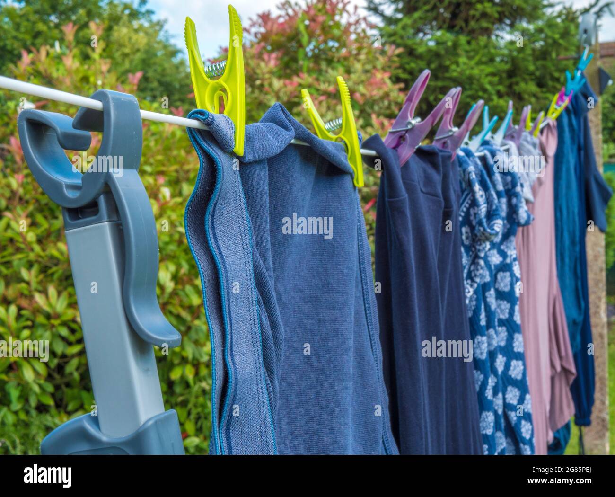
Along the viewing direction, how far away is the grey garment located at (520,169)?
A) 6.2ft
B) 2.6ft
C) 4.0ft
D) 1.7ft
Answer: C
